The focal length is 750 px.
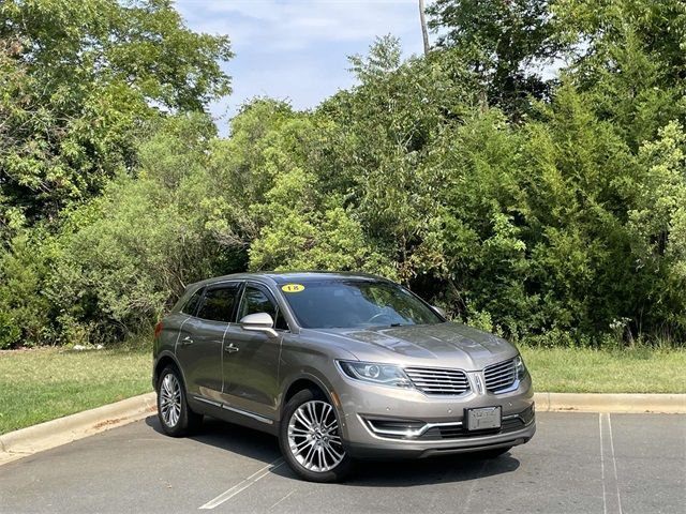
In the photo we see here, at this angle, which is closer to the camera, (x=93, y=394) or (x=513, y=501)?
(x=513, y=501)

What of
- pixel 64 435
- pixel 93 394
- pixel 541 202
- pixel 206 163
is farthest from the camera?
pixel 206 163

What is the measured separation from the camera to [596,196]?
1306 cm

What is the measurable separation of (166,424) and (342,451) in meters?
3.03

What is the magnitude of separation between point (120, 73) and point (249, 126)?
2285 centimetres

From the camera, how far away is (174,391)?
27.2 ft

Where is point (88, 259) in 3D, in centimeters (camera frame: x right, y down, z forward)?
(-544, 6, 1609)

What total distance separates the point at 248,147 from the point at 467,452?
1024 centimetres

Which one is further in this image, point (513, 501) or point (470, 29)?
point (470, 29)

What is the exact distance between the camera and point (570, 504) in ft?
17.9

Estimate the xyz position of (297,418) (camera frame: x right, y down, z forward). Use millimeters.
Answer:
(-382, 1351, 6305)

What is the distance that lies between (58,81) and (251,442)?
15816 mm

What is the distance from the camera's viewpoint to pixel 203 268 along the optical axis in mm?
16203

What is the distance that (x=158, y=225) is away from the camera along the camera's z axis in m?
15.1

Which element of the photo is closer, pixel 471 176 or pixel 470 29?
pixel 471 176

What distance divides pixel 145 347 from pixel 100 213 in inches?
160

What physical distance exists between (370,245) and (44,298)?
910 cm

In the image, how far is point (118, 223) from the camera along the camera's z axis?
1509 cm

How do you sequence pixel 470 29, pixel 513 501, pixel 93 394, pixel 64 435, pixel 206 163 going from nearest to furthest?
pixel 513 501 → pixel 64 435 → pixel 93 394 → pixel 206 163 → pixel 470 29

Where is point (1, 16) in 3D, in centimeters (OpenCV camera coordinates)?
(-925, -652, 2039)

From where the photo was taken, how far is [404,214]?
13.7 meters

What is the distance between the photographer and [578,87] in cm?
1584

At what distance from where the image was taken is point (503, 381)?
618cm
